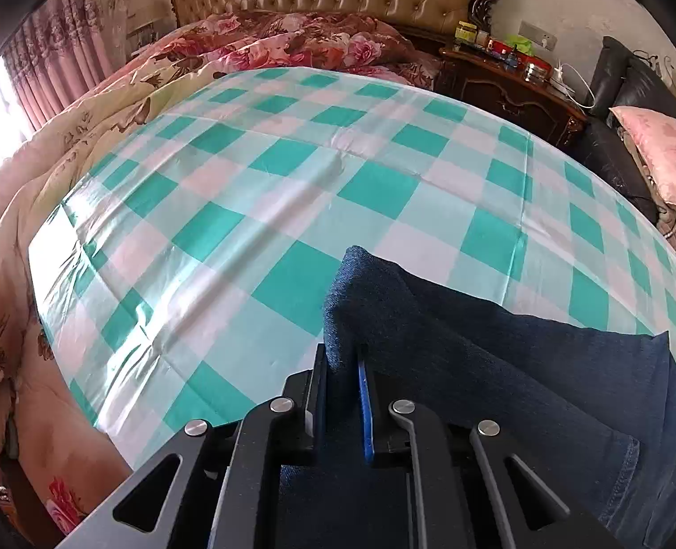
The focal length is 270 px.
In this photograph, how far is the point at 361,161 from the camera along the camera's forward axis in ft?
0.842

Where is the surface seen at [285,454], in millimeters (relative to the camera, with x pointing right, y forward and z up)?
(-15, 63, -49)

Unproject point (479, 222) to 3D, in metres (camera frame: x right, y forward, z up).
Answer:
(0.122, 0.213, 0.046)

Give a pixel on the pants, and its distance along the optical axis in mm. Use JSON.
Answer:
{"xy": [495, 360], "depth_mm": 135}

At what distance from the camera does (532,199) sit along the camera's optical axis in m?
0.231

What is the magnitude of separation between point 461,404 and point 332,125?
0.315 m

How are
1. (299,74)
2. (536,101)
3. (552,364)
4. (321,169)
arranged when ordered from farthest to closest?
(536,101) → (299,74) → (321,169) → (552,364)

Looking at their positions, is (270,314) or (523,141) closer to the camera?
(270,314)

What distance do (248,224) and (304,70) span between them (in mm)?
409

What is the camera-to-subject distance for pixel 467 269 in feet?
0.619

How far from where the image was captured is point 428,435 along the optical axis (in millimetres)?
61

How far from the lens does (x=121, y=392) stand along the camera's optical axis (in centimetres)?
14.7

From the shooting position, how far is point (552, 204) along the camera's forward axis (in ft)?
0.751

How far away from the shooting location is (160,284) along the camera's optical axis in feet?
0.643

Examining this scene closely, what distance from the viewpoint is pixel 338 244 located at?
0.670 feet

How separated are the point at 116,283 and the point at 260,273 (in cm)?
15.1

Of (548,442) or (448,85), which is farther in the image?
(448,85)

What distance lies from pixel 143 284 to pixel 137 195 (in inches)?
5.21
